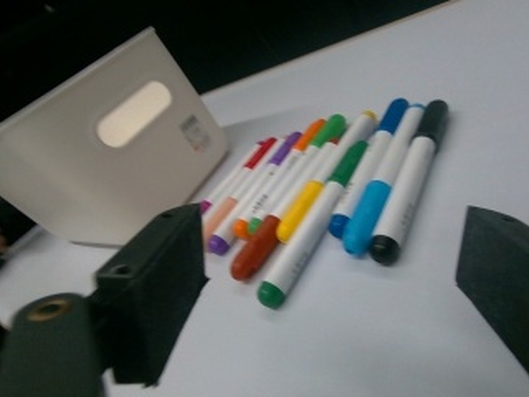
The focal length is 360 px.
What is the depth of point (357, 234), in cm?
19.4
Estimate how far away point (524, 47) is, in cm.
27.5
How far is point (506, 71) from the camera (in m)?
0.262
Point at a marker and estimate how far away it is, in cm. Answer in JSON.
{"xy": [394, 222], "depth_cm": 18.7}
